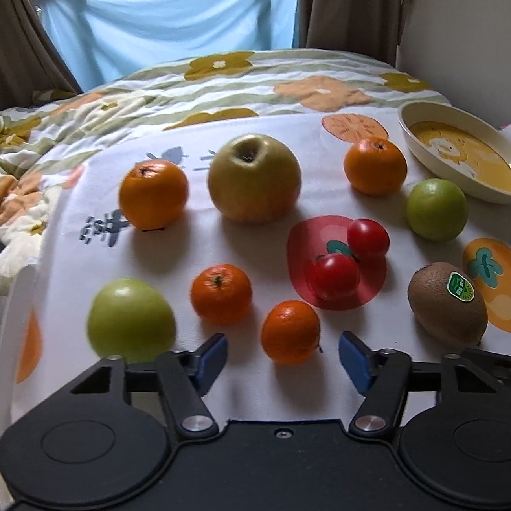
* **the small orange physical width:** 33 mm.
